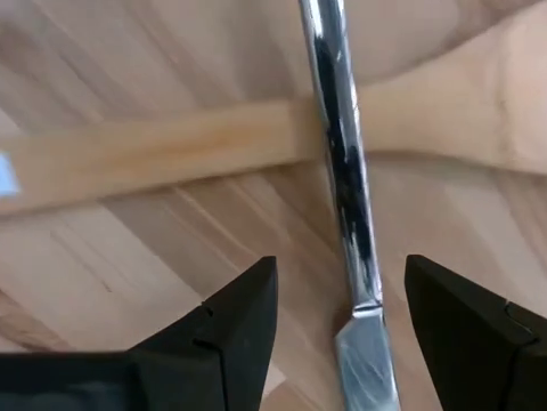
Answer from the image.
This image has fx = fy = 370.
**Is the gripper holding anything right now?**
No, its black fingers are open and not gripping anything.

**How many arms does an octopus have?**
An octopus has eight arms.

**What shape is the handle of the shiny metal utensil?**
It is long, narrow and nearly straight.

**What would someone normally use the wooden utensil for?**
It is normally used for stirring or serving food while cooking.

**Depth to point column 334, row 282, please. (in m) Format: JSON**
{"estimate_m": 0.129}

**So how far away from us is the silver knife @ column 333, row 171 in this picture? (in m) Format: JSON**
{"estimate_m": 0.111}

